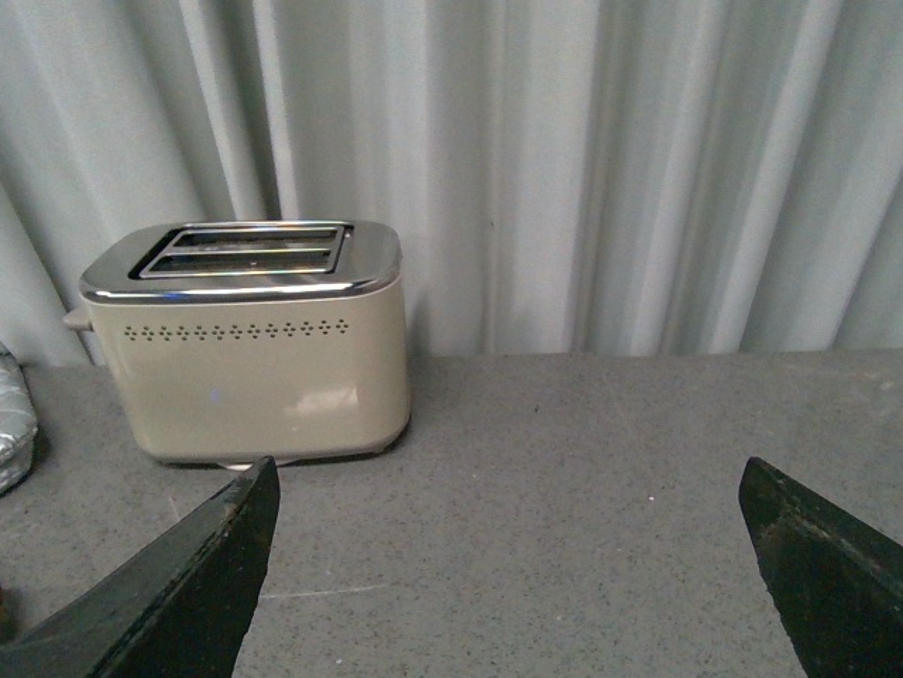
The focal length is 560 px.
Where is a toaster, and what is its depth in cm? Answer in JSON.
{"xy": [251, 335], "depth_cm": 43.2}
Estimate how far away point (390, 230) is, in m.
0.53
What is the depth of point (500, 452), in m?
0.53
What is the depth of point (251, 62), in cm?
55.1
